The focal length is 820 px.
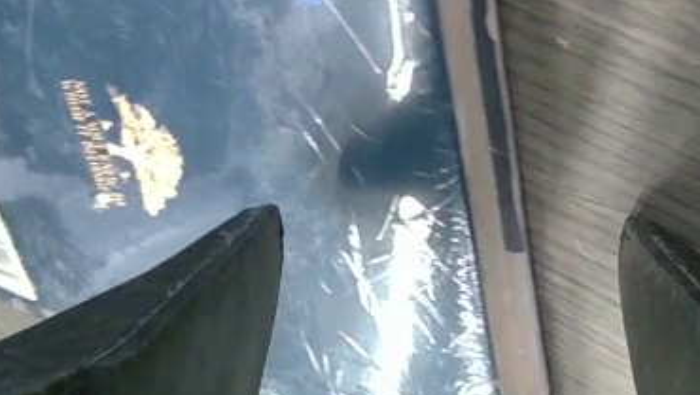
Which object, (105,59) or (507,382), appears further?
(105,59)

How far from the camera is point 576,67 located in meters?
0.137

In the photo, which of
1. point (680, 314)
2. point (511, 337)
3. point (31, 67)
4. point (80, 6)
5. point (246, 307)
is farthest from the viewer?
point (31, 67)

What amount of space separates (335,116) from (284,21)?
1.9 cm

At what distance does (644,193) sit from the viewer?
0.141 meters

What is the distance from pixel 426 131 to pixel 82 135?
4.15 inches

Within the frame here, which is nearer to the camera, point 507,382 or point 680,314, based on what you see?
point 680,314

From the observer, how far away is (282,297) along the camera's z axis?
7.43 inches

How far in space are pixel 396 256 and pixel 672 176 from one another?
0.054m

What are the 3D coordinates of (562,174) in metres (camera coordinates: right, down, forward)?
(0.040, -0.004, 0.150)

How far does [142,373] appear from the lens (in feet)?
0.295

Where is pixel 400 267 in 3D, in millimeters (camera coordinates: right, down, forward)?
(10, 13, 160)

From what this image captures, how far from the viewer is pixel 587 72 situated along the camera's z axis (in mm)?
136

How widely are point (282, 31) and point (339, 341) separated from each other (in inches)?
2.82

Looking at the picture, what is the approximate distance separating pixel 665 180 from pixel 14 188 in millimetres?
187

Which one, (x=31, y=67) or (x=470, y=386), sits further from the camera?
(x=31, y=67)

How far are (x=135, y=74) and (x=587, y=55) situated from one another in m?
0.099

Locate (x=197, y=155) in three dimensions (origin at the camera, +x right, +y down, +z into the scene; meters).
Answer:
(-0.032, -0.009, 0.183)

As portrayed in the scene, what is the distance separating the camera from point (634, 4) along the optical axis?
0.410 ft

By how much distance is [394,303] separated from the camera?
16.7 cm

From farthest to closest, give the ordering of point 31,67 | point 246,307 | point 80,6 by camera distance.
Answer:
1. point 31,67
2. point 80,6
3. point 246,307

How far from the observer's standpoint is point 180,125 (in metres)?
0.182

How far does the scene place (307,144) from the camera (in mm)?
159
